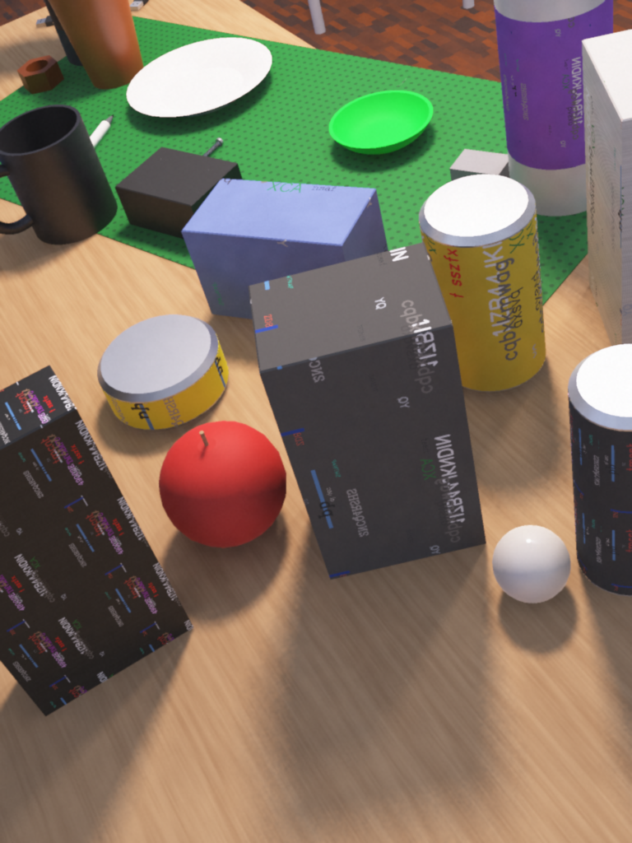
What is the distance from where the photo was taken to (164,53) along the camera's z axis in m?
1.09

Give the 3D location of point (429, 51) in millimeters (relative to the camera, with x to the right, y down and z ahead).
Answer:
(270, -884, 2475)

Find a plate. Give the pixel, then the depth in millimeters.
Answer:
[199,77], 1025 millimeters

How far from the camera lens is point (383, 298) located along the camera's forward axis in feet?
1.58

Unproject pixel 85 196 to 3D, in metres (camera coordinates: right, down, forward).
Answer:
(-0.190, -0.185, 0.853)

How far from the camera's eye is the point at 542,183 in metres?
0.74

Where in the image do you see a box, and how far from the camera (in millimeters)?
[276, 235], 684 millimeters

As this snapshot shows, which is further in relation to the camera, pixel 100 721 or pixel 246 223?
pixel 246 223

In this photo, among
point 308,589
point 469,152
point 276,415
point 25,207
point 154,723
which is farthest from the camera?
point 25,207

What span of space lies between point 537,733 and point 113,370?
0.36 metres

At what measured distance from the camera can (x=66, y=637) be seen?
0.53 meters

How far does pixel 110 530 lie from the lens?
50.4cm

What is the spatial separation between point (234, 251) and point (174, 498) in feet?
0.68

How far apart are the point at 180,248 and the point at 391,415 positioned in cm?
39.4

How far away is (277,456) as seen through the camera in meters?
0.59

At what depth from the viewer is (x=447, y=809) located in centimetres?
47.8

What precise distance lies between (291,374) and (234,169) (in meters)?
0.41

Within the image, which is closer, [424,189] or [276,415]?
[276,415]

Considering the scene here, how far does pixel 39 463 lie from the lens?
0.46 m
